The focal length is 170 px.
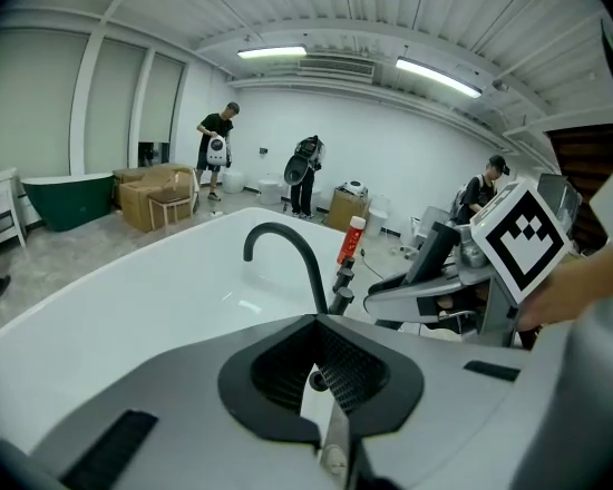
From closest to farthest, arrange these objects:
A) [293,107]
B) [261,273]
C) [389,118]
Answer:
[261,273] → [389,118] → [293,107]

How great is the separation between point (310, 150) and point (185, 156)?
8.625 feet

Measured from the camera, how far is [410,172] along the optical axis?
276.6 cm

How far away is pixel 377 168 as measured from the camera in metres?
2.944

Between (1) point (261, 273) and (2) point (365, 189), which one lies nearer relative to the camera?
(1) point (261, 273)

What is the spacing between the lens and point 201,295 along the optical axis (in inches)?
31.36

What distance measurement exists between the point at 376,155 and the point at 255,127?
2.768 m

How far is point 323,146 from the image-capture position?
236.7 cm

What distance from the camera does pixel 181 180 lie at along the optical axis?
1653 millimetres

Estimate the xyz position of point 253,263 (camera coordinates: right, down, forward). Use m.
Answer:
(-0.368, 0.131, 1.147)

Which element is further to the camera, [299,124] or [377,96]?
[299,124]

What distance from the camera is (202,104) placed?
8.080ft

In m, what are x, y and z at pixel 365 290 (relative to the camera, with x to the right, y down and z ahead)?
(0.586, 0.463, 1.630)

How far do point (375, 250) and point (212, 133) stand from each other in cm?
310.1

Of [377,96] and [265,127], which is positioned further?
[265,127]

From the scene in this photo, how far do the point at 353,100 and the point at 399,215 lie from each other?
8.234 feet

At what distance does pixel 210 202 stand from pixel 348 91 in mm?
3356

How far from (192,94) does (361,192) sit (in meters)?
3.790

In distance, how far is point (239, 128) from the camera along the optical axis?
11.140 ft

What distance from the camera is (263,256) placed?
1146 millimetres

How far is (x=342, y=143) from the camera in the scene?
2933mm

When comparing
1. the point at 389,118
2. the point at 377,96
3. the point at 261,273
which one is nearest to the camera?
the point at 261,273

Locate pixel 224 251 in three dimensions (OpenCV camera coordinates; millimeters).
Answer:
(-479, 41, 935)
